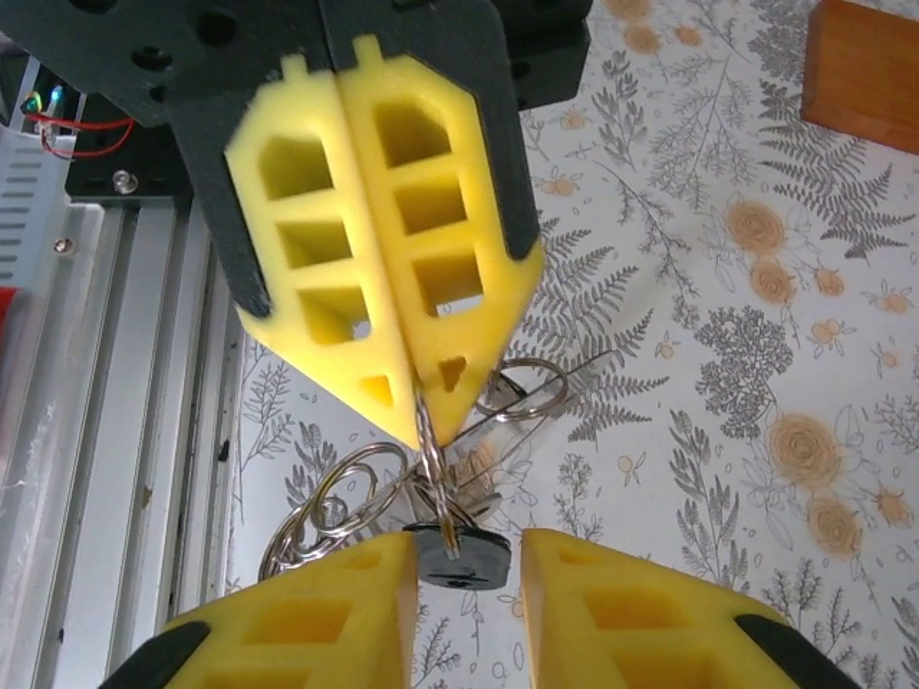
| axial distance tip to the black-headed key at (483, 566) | 0.010 metres |
